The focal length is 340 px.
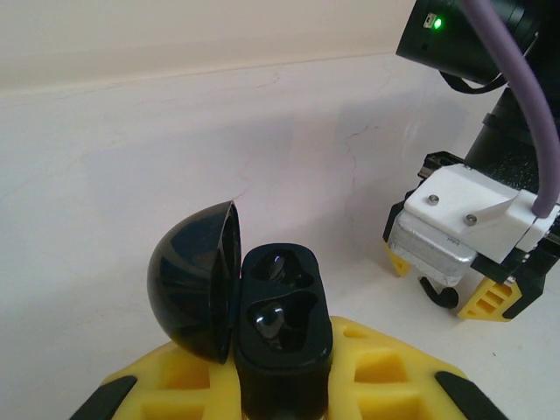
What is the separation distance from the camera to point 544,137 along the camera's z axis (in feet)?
0.410

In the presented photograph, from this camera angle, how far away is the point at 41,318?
0.736ft

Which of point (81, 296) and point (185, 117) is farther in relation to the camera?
point (185, 117)

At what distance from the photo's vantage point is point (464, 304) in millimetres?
271

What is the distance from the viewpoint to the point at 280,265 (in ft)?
0.321

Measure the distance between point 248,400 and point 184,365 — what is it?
0.016m

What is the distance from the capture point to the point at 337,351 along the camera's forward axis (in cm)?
7.4

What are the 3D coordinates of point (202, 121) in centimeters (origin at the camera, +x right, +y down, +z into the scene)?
(-9.7, -10.7, 42.4)

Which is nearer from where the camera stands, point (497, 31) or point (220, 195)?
point (497, 31)

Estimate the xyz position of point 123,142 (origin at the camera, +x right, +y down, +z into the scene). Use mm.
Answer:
(-172, -72, 375)

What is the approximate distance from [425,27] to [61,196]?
0.314 meters

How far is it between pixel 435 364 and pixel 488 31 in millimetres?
106

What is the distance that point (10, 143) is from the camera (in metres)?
0.351

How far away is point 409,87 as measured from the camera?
58.3 cm

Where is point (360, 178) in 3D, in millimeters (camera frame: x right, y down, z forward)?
(88, -32, 376)

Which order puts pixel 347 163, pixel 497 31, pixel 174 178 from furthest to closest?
1. pixel 347 163
2. pixel 174 178
3. pixel 497 31

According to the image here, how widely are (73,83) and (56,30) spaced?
0.064 m

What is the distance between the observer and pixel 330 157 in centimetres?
39.9

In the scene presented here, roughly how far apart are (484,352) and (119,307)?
0.259m

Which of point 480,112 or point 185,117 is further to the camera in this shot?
point 480,112

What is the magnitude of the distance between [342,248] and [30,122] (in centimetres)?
37.0

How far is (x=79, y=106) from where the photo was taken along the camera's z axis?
41.9 centimetres

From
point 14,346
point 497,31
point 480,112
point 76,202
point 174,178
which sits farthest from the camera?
point 480,112
